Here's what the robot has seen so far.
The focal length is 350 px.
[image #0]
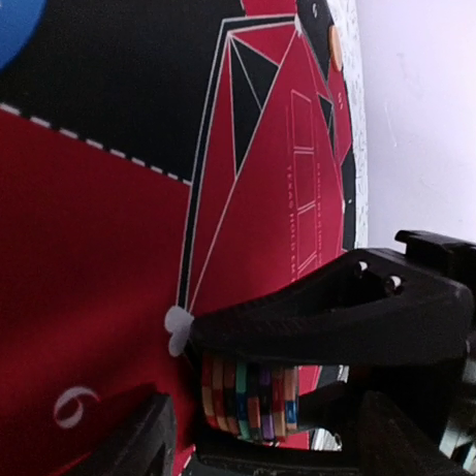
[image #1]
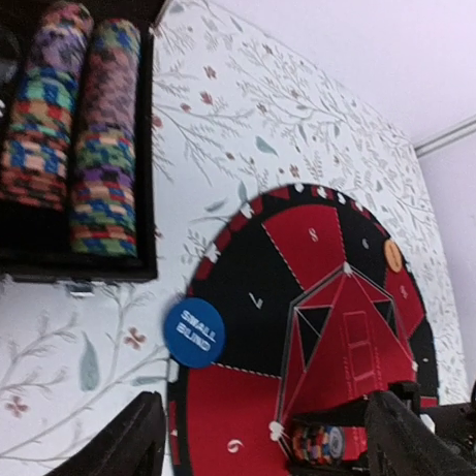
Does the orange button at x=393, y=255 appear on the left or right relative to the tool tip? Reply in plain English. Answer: Going by the photo, right.
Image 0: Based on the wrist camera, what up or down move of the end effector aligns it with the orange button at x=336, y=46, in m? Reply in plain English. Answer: I'd say 0.120 metres up.
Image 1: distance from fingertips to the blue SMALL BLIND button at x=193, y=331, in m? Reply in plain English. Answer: Estimated at 0.149 metres.
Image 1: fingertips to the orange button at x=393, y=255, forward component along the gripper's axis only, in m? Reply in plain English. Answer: 0.371 metres more.
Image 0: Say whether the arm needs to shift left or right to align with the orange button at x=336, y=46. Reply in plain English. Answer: I'd say right.
